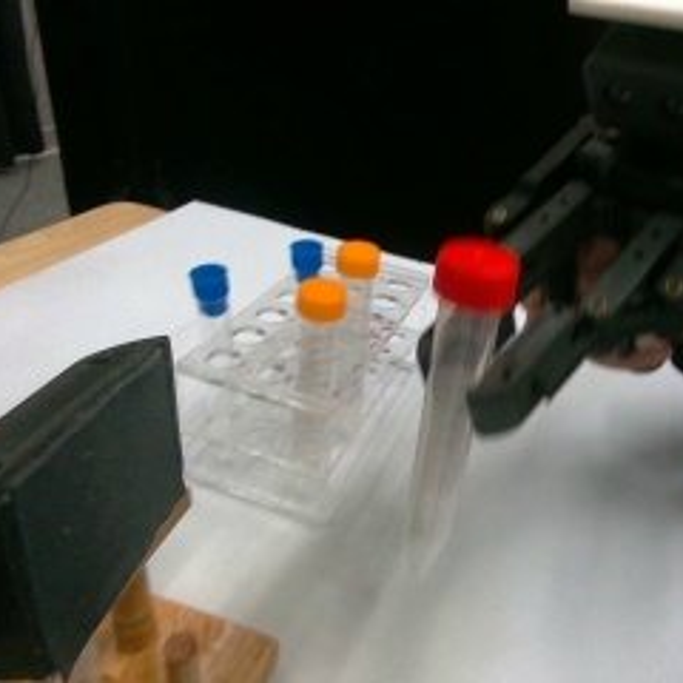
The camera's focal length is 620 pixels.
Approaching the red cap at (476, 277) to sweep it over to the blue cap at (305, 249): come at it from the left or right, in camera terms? Right
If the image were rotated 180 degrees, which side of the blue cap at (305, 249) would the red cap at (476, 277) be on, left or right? Left
